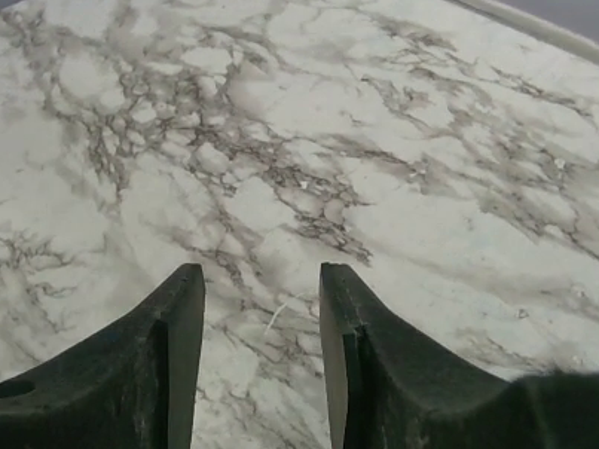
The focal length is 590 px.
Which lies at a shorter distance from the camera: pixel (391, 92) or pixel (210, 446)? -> Pretty sure it's pixel (210, 446).
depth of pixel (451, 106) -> Depth: 519 mm.
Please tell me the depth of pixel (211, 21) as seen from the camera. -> Approximately 626 mm.
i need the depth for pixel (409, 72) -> It's about 554 mm away.
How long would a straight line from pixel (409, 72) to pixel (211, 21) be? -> About 226 mm, straight-line.
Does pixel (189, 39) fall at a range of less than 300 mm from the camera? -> no
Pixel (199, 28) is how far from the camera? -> Around 618 mm.
